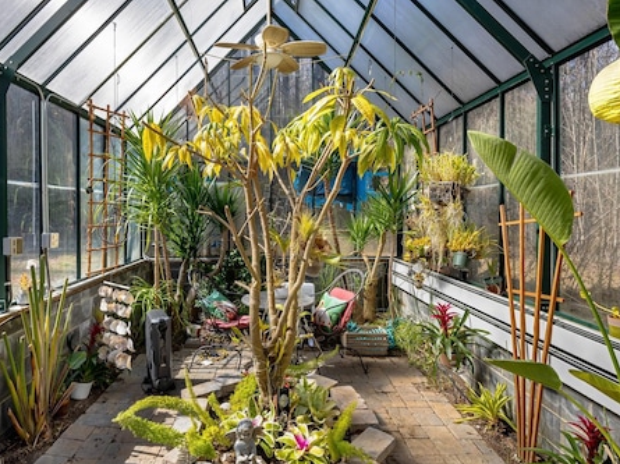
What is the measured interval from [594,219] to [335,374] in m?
2.61

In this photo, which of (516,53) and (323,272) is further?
(323,272)

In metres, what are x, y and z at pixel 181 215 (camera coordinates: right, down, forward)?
(-1.64, -0.22, 6.08)

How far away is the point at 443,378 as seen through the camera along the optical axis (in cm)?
451

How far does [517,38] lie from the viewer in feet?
12.1

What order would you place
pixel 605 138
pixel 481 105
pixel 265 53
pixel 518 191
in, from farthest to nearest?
1. pixel 481 105
2. pixel 605 138
3. pixel 265 53
4. pixel 518 191

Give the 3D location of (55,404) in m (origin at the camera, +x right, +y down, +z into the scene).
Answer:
(-1.84, 1.25, 3.44)

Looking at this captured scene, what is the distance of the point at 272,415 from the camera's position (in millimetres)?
2908

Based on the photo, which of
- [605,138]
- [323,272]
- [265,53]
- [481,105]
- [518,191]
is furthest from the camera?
[323,272]

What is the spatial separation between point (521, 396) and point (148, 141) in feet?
8.69

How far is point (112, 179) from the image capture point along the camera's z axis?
5.71 meters

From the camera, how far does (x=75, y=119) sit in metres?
4.87

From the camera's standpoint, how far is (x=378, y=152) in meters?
2.46

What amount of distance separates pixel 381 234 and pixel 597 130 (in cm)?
317

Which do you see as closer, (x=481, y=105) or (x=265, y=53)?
(x=265, y=53)

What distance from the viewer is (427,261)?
18.3ft

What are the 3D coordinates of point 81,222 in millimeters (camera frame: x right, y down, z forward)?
(-2406, -103, 4951)

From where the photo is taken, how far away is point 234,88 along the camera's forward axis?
288 inches

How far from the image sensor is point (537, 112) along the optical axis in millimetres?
3773

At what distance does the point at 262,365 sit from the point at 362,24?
413cm

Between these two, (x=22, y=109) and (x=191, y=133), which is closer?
(x=22, y=109)

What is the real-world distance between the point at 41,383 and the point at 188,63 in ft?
14.5

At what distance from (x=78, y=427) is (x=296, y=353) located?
2065mm
